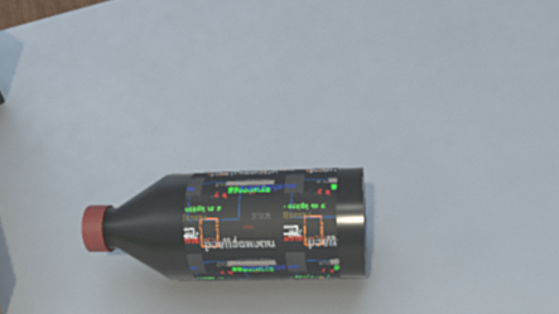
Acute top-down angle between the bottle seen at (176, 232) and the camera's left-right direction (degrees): 5
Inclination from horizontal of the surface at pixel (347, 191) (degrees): 11
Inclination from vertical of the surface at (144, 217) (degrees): 47
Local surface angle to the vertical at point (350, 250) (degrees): 18
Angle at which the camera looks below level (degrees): 40
